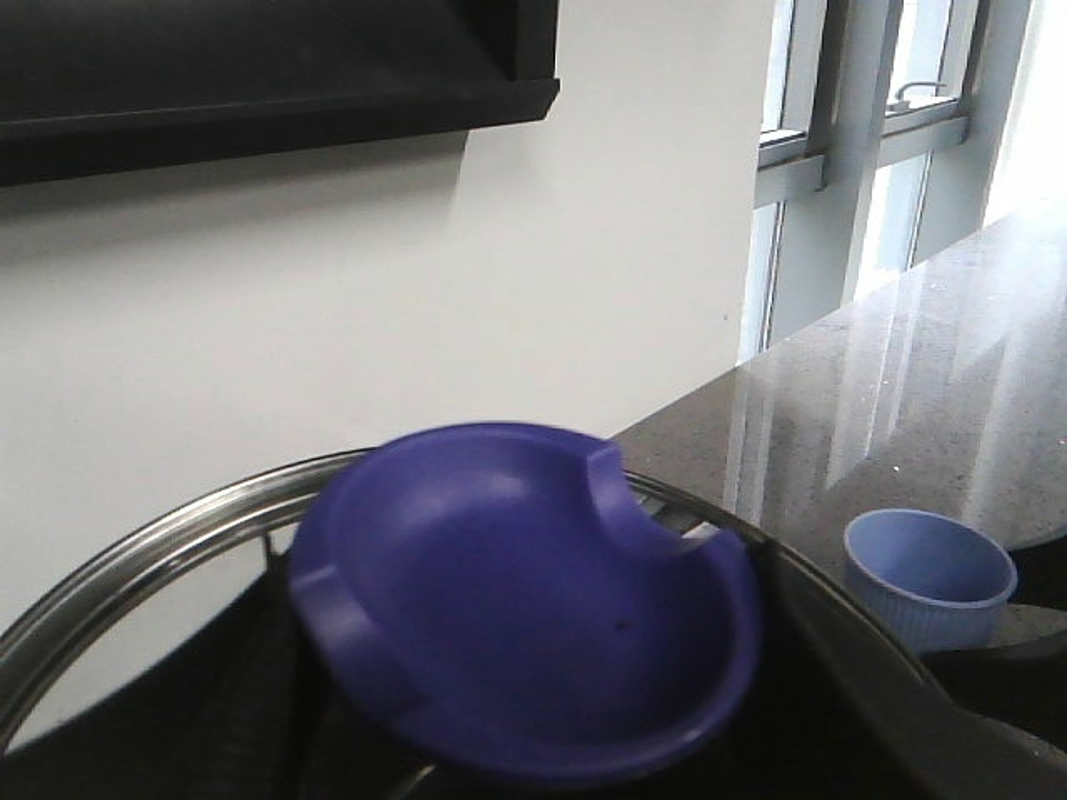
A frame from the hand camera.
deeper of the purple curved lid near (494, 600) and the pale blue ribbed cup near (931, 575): the pale blue ribbed cup
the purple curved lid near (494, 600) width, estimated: 5.4cm
